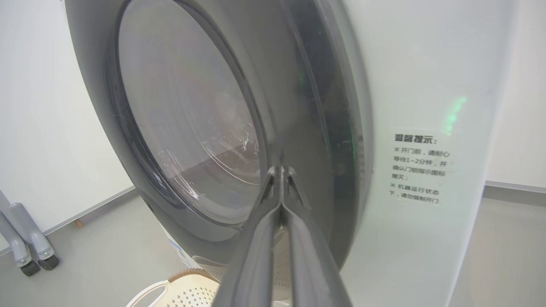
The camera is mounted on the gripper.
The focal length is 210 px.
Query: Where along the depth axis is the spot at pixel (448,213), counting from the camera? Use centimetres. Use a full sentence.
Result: From the viewpoint of this photo, the spot at pixel (448,213) is 15.2 cm away.
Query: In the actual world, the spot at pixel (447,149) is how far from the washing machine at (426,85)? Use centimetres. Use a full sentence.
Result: The distance of the spot at pixel (447,149) from the washing machine at (426,85) is about 4.4 cm.
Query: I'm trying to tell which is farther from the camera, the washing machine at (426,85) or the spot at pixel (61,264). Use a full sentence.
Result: Of the washing machine at (426,85) and the spot at pixel (61,264), the more distant from the viewpoint is the spot at pixel (61,264).
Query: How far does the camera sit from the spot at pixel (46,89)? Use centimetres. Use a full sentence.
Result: The spot at pixel (46,89) appears at a camera distance of 74.7 cm.
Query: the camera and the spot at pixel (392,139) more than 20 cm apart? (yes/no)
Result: no
